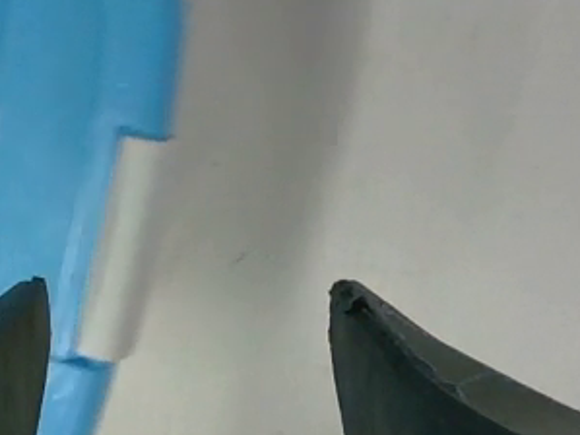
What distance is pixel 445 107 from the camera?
43.5 centimetres

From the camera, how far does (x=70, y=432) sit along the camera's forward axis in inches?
10.68

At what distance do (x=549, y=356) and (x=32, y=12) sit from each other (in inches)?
13.57

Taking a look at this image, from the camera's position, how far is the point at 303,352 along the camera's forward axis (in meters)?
0.456

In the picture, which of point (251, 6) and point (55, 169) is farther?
point (251, 6)

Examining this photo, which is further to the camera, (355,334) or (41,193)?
(41,193)

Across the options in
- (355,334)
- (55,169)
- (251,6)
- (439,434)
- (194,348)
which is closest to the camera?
(439,434)

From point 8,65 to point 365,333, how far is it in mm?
188

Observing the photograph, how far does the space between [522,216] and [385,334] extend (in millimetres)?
348

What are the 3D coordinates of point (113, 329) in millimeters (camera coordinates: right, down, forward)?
(-63, 40, 266)

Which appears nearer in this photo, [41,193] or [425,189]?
[41,193]

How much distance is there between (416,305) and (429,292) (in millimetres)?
11

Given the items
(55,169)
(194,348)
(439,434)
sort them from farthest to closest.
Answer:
(194,348) > (55,169) > (439,434)

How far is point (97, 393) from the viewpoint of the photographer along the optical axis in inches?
10.72

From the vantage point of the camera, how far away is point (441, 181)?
0.441m

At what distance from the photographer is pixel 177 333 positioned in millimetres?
456

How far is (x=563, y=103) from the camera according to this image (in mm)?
434

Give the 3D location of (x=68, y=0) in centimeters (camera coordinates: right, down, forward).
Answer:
(-7.6, -7.4, 25.2)

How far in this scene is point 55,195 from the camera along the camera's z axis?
26.3 cm

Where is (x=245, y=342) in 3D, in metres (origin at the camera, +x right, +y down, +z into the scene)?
(-0.028, 0.075, 0.456)

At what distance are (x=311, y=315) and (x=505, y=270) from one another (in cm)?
11.3

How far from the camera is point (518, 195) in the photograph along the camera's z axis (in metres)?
0.441
